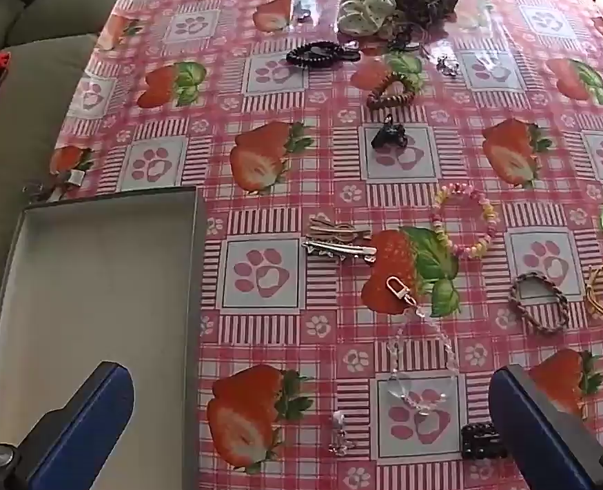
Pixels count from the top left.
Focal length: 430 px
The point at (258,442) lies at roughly 30.8 cm from the camera.
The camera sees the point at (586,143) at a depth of 38.5 cm.
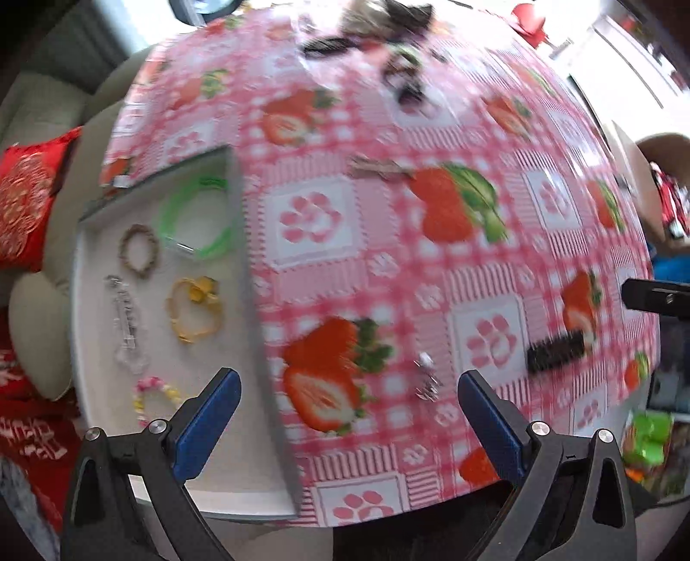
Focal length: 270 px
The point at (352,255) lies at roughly 19.8 cm from the camera.
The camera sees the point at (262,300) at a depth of 19.2 cm.
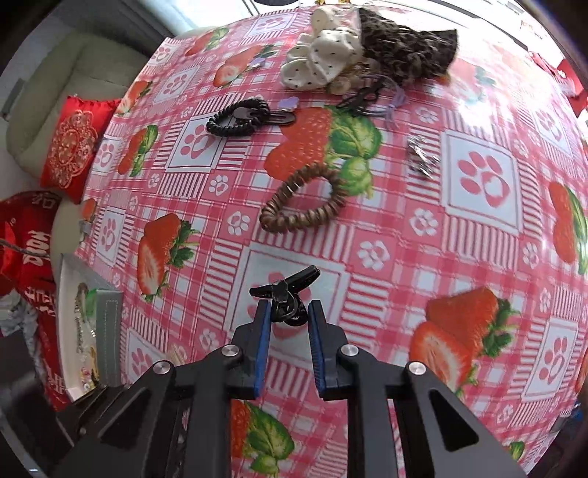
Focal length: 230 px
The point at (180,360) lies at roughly 16.6 cm from the camera.
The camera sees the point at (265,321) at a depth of 9.7 cm.
